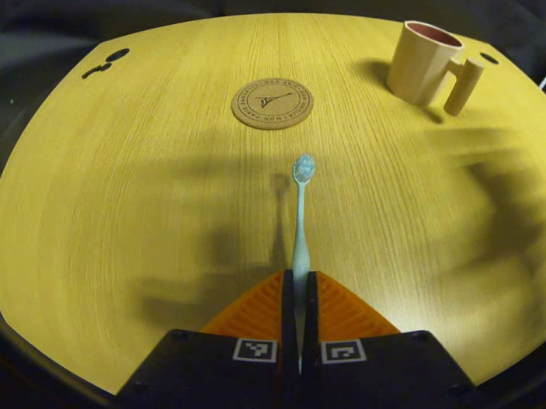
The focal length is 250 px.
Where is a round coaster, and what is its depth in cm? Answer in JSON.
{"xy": [274, 102], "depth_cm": 26.0}
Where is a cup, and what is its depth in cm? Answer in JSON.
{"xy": [426, 51], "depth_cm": 21.3}
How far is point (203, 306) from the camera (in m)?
0.139
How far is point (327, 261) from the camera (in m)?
0.166
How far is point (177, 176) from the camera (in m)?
0.199
